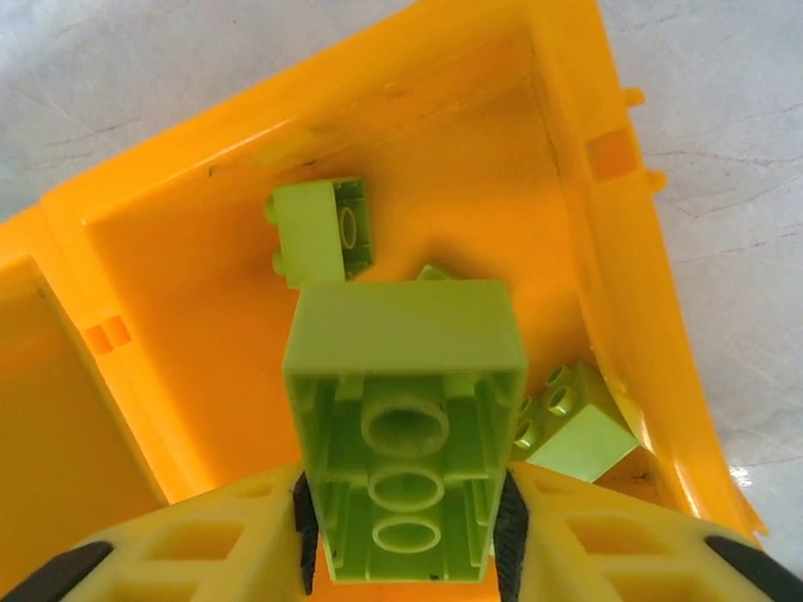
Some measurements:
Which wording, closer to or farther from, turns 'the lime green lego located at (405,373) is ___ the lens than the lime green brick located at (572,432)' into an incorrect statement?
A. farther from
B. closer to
A
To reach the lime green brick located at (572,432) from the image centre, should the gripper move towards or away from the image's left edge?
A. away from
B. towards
A
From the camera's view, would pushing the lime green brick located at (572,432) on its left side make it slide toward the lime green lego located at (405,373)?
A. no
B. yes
A
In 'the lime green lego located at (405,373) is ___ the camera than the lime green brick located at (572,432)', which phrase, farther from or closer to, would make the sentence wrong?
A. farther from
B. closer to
A
